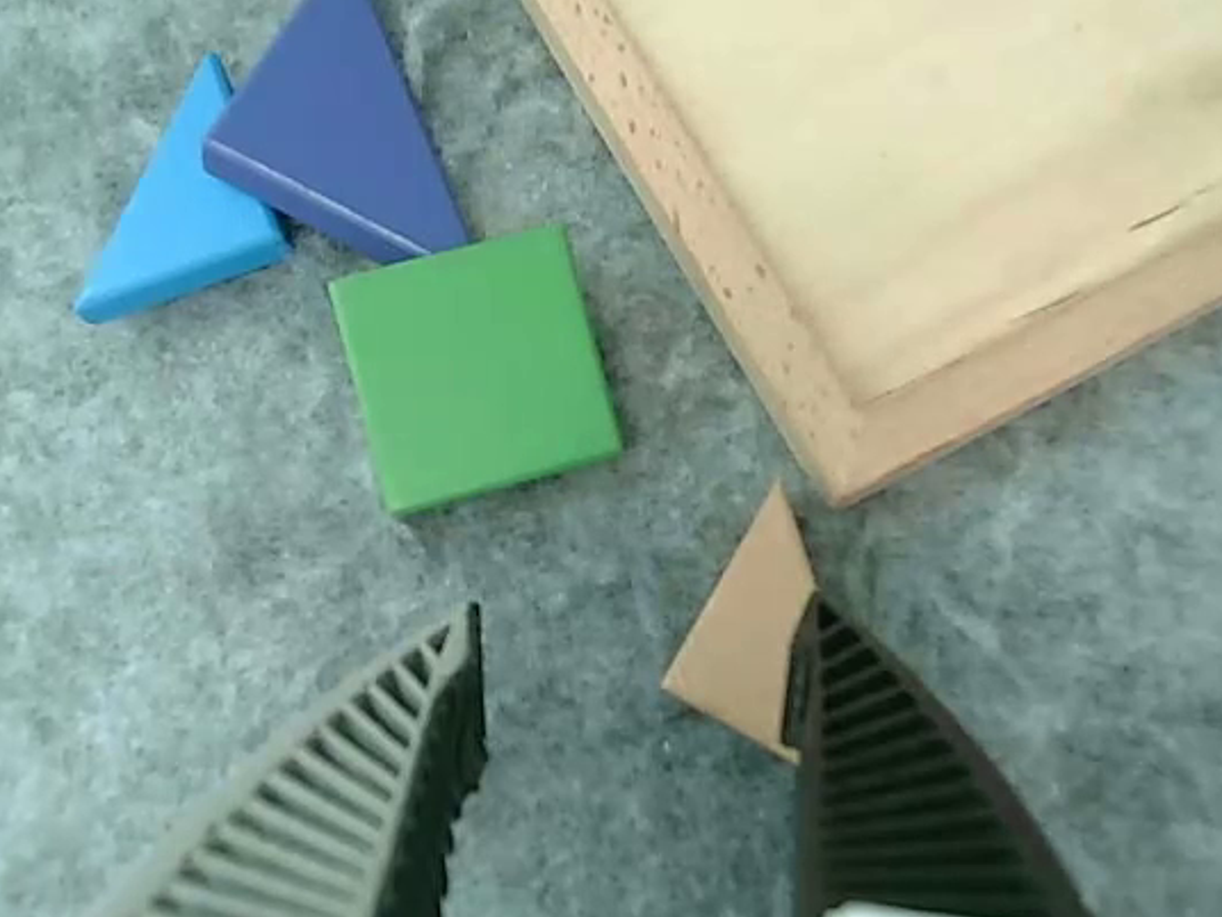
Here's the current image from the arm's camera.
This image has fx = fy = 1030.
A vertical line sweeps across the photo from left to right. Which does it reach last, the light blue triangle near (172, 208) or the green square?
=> the green square
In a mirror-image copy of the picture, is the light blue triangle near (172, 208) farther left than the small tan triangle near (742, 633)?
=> no
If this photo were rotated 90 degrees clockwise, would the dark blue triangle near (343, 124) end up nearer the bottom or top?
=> top
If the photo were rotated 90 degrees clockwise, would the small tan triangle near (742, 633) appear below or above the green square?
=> below
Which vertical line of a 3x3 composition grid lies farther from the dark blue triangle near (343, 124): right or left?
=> right
